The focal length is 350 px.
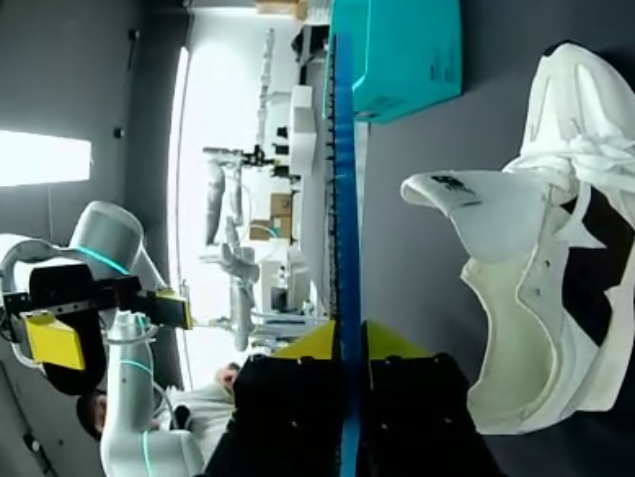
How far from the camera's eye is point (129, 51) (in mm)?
3866

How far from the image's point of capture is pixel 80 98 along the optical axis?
3.06 metres

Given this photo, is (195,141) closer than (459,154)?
No

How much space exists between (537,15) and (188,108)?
4.92m

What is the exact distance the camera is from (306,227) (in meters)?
2.32

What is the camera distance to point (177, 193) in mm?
4615

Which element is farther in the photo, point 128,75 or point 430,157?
point 128,75

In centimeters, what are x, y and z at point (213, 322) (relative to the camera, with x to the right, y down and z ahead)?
(-67.1, 54.6, 208.9)

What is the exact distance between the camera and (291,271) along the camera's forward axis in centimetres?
455.4

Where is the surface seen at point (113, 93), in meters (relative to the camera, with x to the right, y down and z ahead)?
(-2.839, -1.835, 3.768)

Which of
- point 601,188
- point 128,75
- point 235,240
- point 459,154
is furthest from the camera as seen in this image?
point 128,75

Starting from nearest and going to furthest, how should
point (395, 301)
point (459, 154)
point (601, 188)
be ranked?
1. point (601, 188)
2. point (459, 154)
3. point (395, 301)

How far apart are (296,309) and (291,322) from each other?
2.38m

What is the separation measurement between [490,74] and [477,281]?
10.68 inches

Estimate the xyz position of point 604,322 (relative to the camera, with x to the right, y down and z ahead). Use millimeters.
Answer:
(179, 61, 157)

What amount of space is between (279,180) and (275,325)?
2585mm

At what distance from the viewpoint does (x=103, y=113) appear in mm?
3630

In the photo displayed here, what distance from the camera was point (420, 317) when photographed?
54.5 centimetres

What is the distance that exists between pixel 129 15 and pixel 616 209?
17.689 ft

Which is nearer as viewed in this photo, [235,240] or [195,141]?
[235,240]

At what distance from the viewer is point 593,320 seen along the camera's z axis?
0.16 m

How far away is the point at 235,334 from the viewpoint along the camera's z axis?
6.606ft

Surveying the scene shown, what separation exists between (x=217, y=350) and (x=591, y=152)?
5402mm
